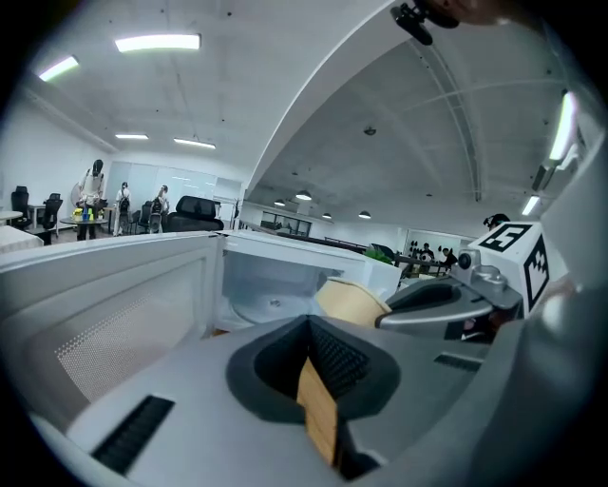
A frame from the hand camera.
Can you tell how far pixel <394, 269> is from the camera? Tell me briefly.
Around 29.5 cm.
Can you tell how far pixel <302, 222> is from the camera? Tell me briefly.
Around 623.9 cm.
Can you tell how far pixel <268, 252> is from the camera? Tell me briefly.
Around 28.3 cm.
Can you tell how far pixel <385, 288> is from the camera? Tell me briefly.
Around 29.5 cm.
